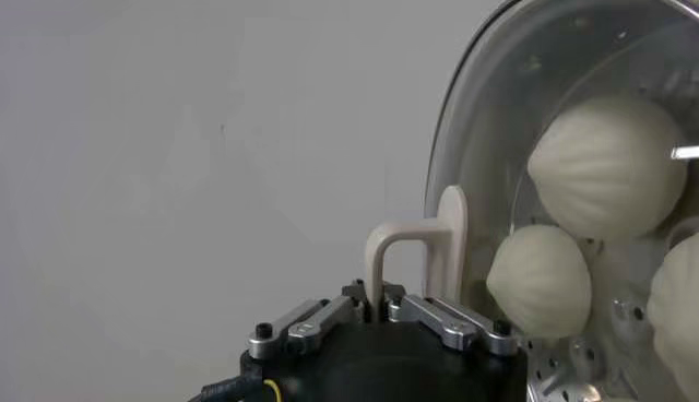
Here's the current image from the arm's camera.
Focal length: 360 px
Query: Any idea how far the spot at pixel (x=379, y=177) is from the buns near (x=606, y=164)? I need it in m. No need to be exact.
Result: approx. 0.33 m
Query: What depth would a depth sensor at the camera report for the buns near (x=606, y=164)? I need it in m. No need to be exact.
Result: approx. 0.17 m
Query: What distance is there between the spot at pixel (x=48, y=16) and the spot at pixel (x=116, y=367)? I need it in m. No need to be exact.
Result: approx. 0.46 m
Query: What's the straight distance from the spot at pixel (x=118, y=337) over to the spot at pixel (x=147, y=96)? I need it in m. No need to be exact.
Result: approx. 0.32 m
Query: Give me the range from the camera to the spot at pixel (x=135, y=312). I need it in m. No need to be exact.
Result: approx. 0.48 m
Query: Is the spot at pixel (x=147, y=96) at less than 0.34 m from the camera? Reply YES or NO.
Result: NO
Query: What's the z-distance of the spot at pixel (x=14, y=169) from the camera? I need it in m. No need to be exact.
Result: approx. 0.46 m
